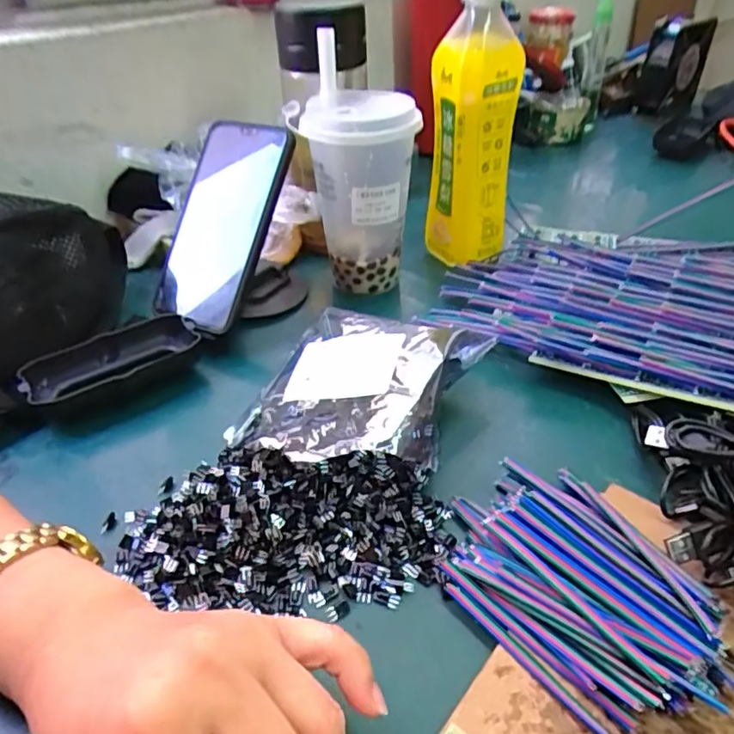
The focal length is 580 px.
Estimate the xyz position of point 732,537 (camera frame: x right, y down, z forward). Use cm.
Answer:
(17.0, 7.9, 27.1)

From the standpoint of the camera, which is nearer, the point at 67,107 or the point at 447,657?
the point at 447,657

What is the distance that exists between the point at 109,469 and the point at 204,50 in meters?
0.371

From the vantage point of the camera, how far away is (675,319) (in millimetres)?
393

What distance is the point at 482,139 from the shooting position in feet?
1.505

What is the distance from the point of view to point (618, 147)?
2.729 ft

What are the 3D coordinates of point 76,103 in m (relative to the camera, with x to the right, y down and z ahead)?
(-0.253, -0.230, 0.509)

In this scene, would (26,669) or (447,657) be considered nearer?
(26,669)

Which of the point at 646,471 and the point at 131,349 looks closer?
the point at 646,471

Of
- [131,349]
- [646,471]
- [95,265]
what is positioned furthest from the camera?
[95,265]

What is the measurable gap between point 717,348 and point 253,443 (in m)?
0.295

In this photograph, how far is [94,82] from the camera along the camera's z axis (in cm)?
51.6

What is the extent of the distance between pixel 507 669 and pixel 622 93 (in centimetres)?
91.5

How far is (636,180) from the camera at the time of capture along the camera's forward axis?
757 mm

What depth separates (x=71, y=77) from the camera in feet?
1.634

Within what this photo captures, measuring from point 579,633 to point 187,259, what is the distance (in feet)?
2.089

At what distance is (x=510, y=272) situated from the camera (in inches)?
18.78

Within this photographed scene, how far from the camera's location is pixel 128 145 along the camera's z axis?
0.505 metres

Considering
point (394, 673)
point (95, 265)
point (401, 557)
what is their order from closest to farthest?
point (394, 673), point (401, 557), point (95, 265)

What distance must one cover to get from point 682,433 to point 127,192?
491mm

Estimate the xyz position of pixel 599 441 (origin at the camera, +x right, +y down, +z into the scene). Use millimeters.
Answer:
(143, 46, 357)

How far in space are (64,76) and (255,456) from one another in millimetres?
393

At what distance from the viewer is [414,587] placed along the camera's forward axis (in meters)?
0.278
